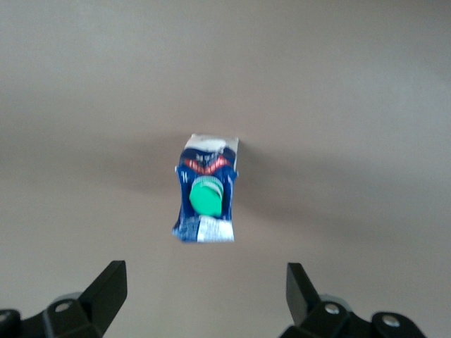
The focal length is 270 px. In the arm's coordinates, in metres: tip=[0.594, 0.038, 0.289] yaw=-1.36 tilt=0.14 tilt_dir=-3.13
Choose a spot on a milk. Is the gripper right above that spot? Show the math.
Milk: pixel (206, 189)
Spot straight below the gripper: (217, 210)
Error right in the picture ≈ -0.010 m
Error up in the picture ≈ 0.020 m
Picture right, in the arm's axes = (cos(yaw), sin(yaw)) = (cos(-1.36), sin(-1.36)) = (0.209, -0.978)
Picture up, in the arm's axes = (-sin(yaw), cos(yaw)) = (0.978, 0.209)
Move = error right * picture right + error up * picture up = -0.010 * (0.209, -0.978) + 0.020 * (0.978, 0.209) = (0.017, 0.014) m
New position = tip + move = (0.594, 0.038) + (0.017, 0.014) = (0.611, 0.052) m
Distance to move = sqrt(0.017^2 + 0.014^2) = 0.022 m
Lined up (within 0.02 m)? 0.022 >= 0.02, so no
